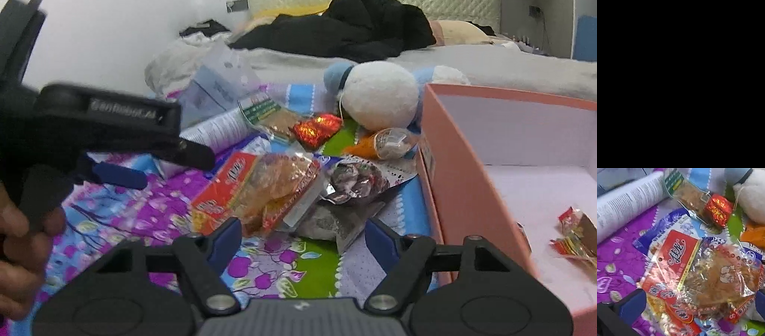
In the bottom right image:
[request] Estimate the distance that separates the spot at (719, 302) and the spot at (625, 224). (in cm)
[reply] 18.1 centimetres
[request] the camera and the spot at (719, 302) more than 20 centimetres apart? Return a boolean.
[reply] true
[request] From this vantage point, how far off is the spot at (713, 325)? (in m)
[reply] 0.238 metres
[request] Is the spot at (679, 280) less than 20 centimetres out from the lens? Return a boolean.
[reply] false
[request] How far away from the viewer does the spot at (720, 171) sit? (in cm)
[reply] 43.3 centimetres
